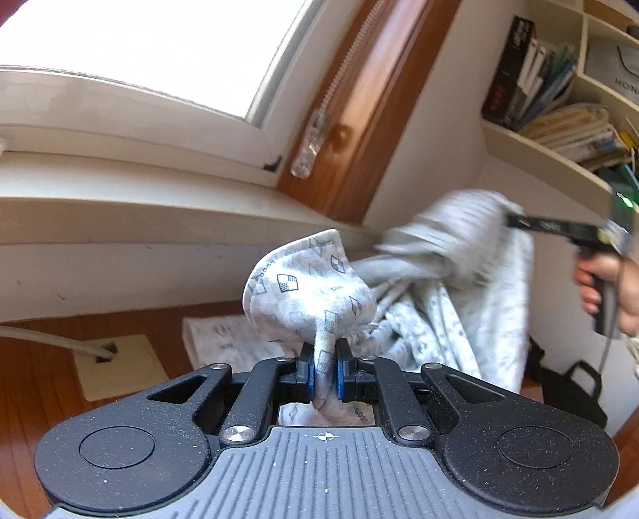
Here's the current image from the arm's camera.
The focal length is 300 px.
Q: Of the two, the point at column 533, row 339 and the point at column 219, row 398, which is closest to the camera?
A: the point at column 219, row 398
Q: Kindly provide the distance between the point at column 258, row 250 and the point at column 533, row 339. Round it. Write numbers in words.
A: thirty-one inches
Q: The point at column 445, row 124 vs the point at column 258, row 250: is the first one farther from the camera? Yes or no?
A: yes
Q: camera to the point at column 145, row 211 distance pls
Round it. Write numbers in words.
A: six inches
